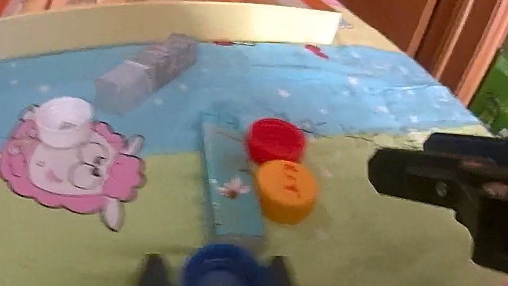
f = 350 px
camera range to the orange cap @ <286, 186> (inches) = 6.0
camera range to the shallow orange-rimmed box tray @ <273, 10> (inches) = 10.2
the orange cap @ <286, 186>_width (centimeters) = 2.8
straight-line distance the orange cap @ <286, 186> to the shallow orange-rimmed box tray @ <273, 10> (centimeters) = 17.7
